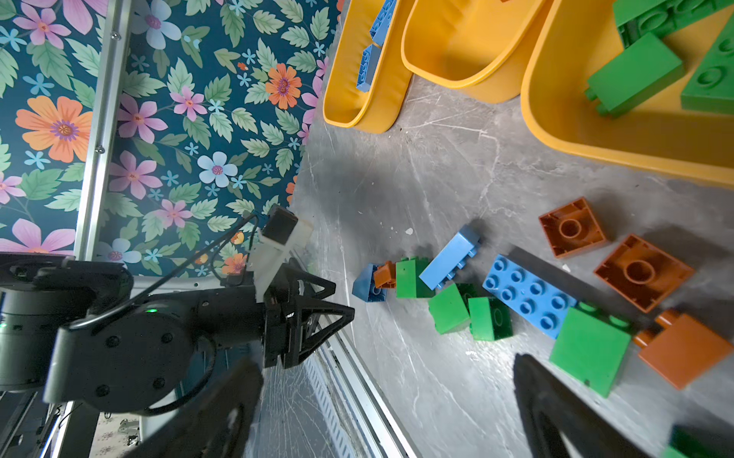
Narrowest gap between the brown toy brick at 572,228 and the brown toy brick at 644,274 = 0.9 cm
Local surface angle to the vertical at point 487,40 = 89°
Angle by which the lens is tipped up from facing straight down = 55°
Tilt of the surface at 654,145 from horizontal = 5°
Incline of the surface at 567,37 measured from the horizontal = 84°
